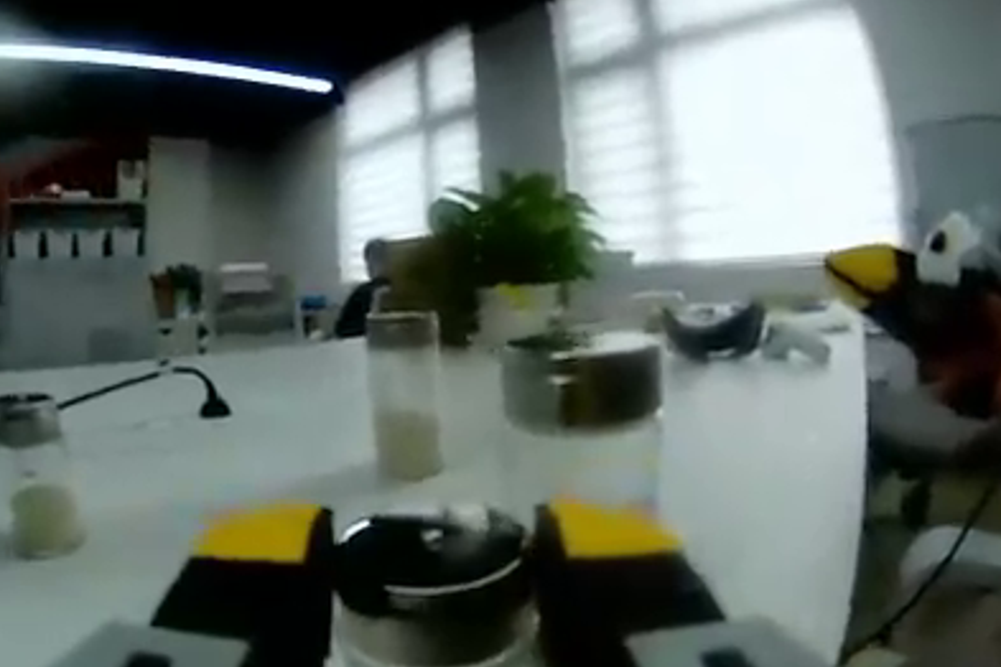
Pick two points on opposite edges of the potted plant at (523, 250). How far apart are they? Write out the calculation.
True span: about 30.9 cm
Edges: (454, 275), (593, 226)
Span in pixels = sqrt((593 - 454)^2 + (275 - 226)^2) = 147 px
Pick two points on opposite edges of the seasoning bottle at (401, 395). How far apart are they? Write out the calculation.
True span: about 5.1 cm
Edges: (371, 396), (439, 394)
Span in pixels = sqrt((439 - 371)^2 + (396 - 394)^2) = 68 px
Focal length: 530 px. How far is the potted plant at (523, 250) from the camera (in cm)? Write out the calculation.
Distance = focal length * true span / span in pixels = 530 * 30.9 / 147 = 111.4 cm
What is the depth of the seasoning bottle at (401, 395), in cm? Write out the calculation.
Distance = focal length * true span / span in pixels = 530 * 5.1 / 68 = 39.8 cm
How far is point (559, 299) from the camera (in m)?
1.081
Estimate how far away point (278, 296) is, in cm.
239.6
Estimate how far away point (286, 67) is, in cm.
422.9
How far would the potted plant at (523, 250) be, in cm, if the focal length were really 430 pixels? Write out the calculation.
Distance = focal length * true span / span in pixels = 430 * 30.9 / 147 = 90.4 cm
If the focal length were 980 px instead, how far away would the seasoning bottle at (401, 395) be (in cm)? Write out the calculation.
Distance = focal length * true span / span in pixels = 980 * 5.1 / 68 = 73.5 cm
